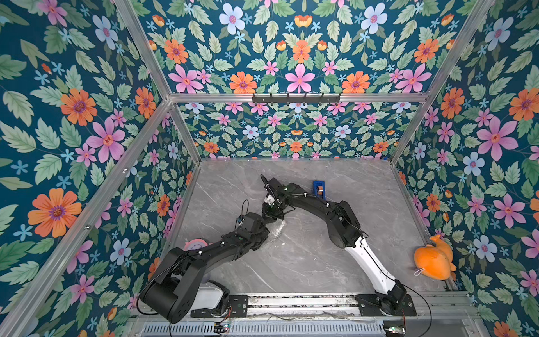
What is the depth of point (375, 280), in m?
0.66
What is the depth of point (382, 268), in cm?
65.9
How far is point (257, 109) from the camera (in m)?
1.02
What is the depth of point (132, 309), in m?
0.75
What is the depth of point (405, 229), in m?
0.95
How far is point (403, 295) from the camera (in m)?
0.67
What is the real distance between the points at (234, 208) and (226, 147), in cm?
38.0
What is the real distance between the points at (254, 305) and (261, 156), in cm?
78.0
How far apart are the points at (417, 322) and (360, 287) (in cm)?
20.4
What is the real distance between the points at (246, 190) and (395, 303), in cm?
78.1
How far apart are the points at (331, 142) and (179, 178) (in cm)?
85.6
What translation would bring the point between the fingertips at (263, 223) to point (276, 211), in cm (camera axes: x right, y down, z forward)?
6.8, -7.1, -9.1
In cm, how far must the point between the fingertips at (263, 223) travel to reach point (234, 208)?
17.4
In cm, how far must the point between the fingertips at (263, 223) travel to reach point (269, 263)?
18.1
